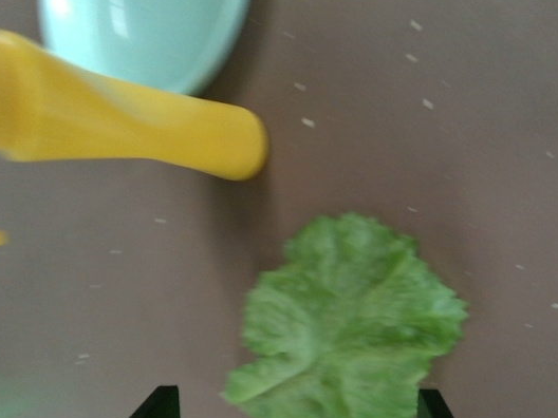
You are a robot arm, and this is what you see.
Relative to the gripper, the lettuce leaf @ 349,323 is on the right.
